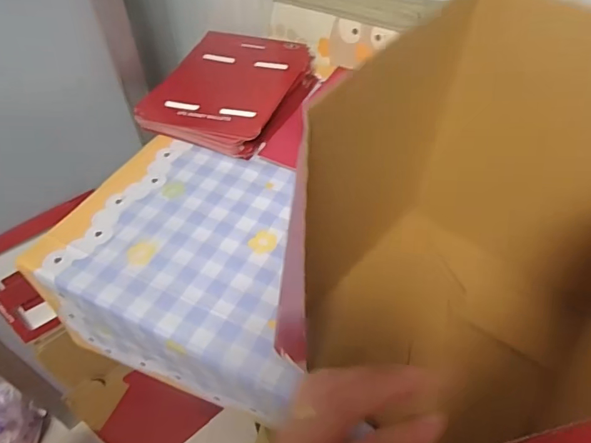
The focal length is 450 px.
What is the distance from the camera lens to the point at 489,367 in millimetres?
378

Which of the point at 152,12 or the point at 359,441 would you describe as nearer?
the point at 359,441

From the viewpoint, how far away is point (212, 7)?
83.2cm

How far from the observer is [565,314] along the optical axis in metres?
0.39

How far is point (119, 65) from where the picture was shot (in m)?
0.74

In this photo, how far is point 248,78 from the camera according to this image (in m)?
0.76

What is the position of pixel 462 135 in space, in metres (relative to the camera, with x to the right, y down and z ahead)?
(0.153, -0.078, 0.419)

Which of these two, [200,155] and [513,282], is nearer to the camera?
[513,282]

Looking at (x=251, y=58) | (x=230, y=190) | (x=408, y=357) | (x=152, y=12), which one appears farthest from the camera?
(x=152, y=12)

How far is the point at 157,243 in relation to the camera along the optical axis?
1.878ft

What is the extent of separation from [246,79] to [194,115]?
112 mm

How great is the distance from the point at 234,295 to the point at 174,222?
0.15 metres

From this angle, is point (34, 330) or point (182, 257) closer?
point (182, 257)

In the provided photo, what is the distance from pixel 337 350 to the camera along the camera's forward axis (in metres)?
0.39

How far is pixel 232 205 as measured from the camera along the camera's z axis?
62.1 centimetres

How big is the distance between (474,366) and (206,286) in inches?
11.91

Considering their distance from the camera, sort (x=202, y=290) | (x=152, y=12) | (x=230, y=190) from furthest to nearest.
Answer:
(x=152, y=12) → (x=230, y=190) → (x=202, y=290)

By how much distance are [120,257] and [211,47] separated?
1.458ft

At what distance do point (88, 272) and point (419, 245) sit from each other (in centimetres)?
38.5

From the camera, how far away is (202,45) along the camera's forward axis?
0.83 metres

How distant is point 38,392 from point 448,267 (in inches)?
39.92

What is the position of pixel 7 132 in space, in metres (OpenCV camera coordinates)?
(-0.493, -0.151, 0.797)

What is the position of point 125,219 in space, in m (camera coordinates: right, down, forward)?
(-0.225, -0.001, 0.605)
